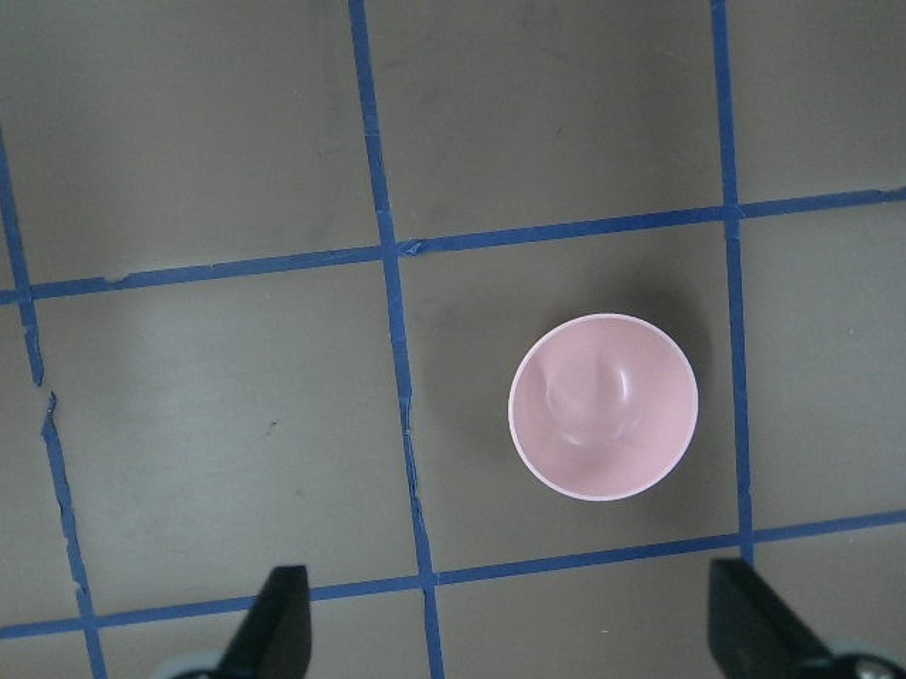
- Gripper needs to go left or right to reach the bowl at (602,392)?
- Right
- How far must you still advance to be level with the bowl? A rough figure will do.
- 12 inches
